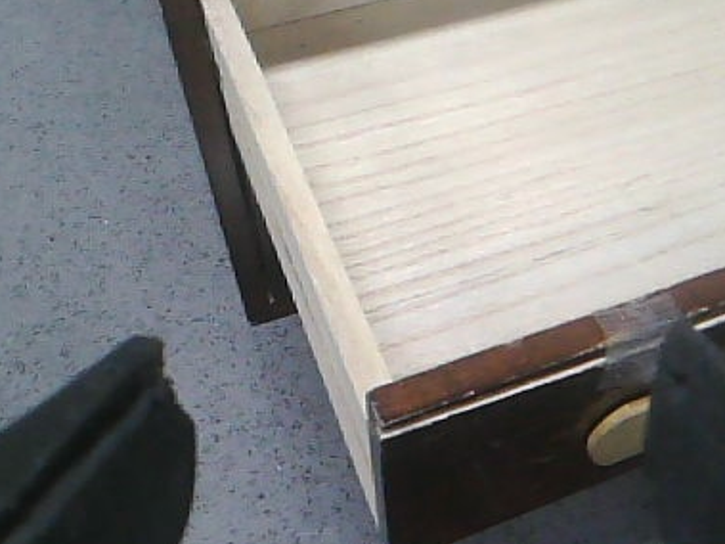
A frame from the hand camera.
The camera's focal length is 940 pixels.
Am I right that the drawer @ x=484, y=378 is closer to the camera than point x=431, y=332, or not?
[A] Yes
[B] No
A
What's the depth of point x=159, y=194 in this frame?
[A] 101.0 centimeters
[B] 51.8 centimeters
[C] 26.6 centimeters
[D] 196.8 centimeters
B
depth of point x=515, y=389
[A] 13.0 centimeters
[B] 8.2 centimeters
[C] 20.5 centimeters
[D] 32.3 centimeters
C
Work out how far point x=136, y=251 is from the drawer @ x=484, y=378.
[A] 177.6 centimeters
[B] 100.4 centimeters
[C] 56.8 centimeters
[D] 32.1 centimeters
D
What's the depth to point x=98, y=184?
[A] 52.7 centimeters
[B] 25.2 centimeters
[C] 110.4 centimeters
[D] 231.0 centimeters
A
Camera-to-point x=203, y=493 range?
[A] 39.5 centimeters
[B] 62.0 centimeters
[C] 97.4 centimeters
A
